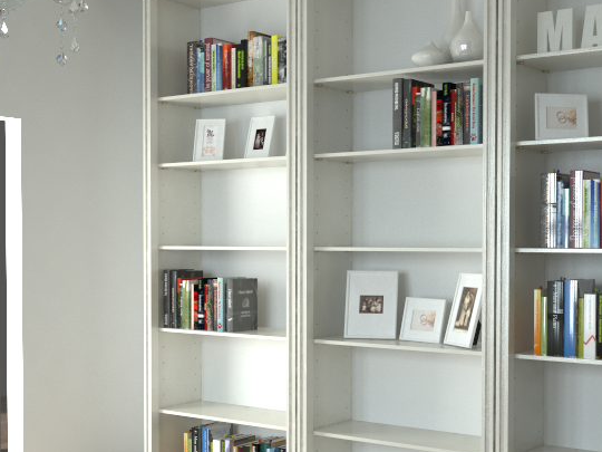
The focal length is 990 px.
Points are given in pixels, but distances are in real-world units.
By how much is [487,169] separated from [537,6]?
2.39ft

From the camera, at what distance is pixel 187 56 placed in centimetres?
502

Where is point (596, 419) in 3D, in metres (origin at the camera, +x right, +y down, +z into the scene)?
(1.19, 0.77, 3.89)

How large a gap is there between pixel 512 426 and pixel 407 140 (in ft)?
4.04

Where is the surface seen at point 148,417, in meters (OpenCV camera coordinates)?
(-0.76, 0.96, 4.93)

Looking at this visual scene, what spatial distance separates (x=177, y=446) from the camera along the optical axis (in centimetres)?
508

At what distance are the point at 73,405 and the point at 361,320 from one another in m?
1.66

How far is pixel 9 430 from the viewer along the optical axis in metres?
4.89

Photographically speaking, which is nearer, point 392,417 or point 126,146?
point 392,417

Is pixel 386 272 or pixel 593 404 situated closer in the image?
pixel 593 404

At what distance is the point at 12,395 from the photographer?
16.0ft

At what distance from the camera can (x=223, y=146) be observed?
494 cm

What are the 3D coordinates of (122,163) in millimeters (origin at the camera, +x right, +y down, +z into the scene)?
(-952, -331, 5344)

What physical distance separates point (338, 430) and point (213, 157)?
150 cm

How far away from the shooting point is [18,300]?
4849 millimetres

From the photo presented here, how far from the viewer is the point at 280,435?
489 centimetres

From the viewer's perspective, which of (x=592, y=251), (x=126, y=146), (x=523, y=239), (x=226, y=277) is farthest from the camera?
(x=126, y=146)

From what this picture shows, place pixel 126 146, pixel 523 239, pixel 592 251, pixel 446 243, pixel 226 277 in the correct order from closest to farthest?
pixel 592 251 → pixel 523 239 → pixel 446 243 → pixel 226 277 → pixel 126 146

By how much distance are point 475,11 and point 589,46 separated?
0.68 metres

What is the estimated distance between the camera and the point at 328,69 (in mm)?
4499

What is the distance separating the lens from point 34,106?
16.1 ft

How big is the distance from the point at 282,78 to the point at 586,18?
4.91 feet

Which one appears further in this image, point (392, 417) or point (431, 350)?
point (392, 417)
